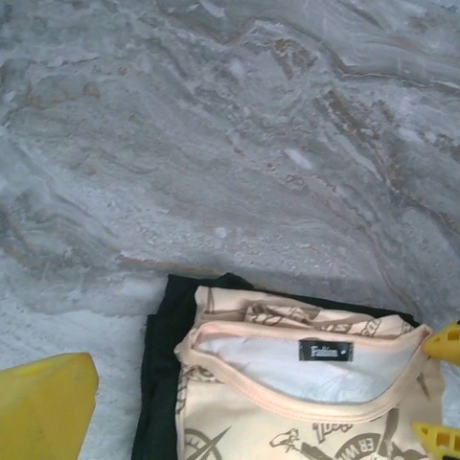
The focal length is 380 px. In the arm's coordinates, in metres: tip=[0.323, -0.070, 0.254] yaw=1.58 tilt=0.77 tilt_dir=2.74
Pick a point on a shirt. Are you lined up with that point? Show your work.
Shirt: pixel (302, 402)
Going straight down, the gripper lands at: (187, 343)
Gap right in the image: about 0.087 m
Gap up in the image: about -0.044 m
Image right, in the arm's axes = (cos(yaw), sin(yaw)) = (cos(1.58), sin(1.58)) = (-0.009, 1.000)
Image up, in the arm's axes = (-sin(yaw), cos(yaw)) = (-1.000, -0.009)
Move = gap right * image right + gap up * image up = 0.087 * (-0.009, 1.000) + (-0.044) * (-1.000, -0.009) = (0.043, 0.087) m
New position = tip + move = (0.323, -0.070) + (0.043, 0.087) = (0.366, 0.017) m
Length of the move = sqrt(0.043^2 + 0.087^2) = 0.097 m
Lined up (within 0.02 m)? 0.097 >= 0.02, so no
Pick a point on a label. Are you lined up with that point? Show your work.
Label: pixel (326, 351)
Going straight down, the gripper lands at: (187, 343)
Gap right in the image: about 0.108 m
Gap up in the image: about -0.008 m
Image right, in the arm's axes = (cos(yaw), sin(yaw)) = (cos(1.58), sin(1.58)) = (-0.009, 1.000)
Image up, in the arm's axes = (-sin(yaw), cos(yaw)) = (-1.000, -0.009)
Move = gap right * image right + gap up * image up = 0.108 * (-0.009, 1.000) + (-0.008) * (-1.000, -0.009) = (0.007, 0.108) m
New position = tip + move = (0.323, -0.070) + (0.007, 0.108) = (0.330, 0.038) m
Length of the move = sqrt(0.007^2 + 0.108^2) = 0.108 m
Lined up (within 0.02 m)? 0.108 >= 0.02, so no
